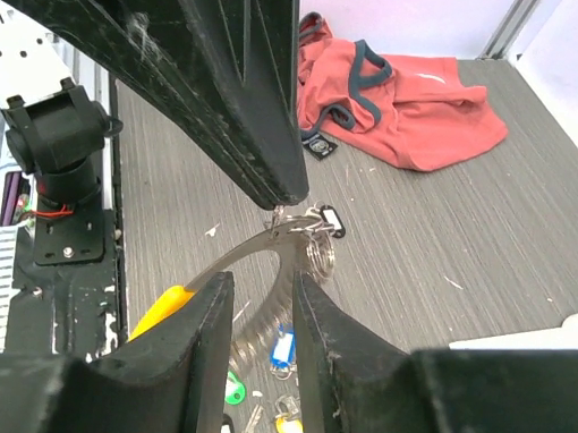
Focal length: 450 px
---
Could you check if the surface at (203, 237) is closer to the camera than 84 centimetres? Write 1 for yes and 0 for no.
1
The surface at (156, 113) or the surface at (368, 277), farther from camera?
The surface at (156, 113).
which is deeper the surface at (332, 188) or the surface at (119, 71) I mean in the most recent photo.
The surface at (332, 188).
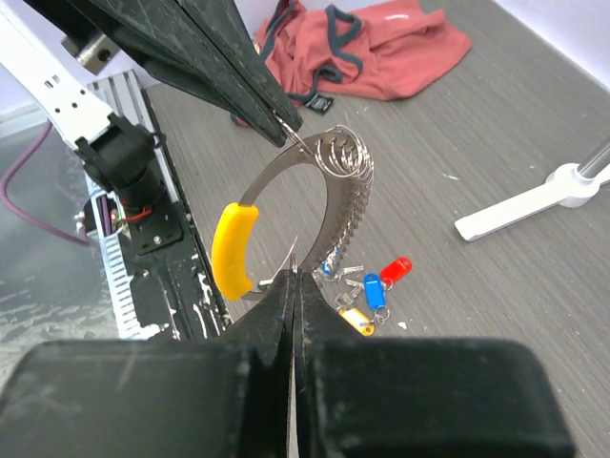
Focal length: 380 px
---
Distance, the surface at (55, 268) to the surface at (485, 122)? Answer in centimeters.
Around 69 centimetres.
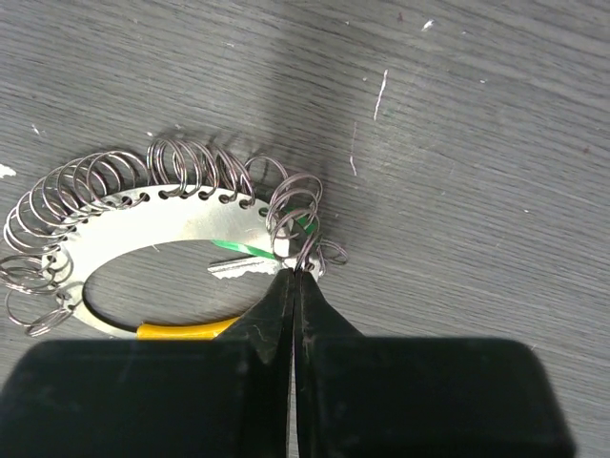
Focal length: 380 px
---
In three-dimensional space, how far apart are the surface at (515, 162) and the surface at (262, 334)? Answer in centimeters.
Around 11 centimetres.
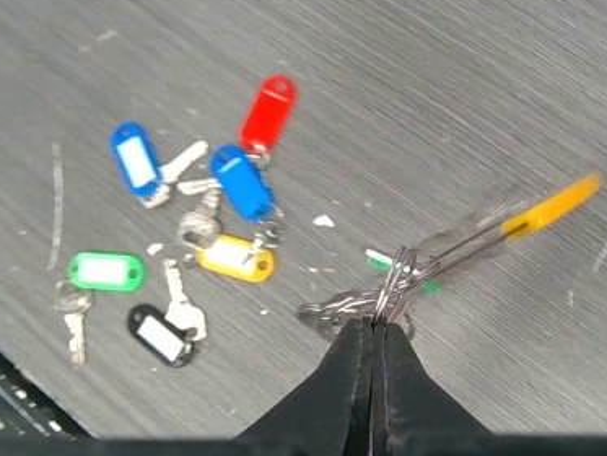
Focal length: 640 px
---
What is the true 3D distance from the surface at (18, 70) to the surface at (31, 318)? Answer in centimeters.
Around 16 centimetres.
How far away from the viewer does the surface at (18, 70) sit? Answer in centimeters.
Around 44 centimetres.
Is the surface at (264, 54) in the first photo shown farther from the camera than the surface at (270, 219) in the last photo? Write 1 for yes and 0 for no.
0
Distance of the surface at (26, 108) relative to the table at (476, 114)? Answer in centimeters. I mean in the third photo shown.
Around 16 centimetres.
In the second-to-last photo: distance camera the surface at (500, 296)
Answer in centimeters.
Around 17 centimetres.
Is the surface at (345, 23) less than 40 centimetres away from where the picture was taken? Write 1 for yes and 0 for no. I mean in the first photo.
0
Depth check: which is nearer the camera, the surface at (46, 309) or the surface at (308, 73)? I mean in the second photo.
The surface at (46, 309).
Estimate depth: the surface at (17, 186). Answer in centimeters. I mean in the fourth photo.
Around 43 centimetres.
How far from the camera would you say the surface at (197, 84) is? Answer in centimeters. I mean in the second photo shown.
Around 16 centimetres.
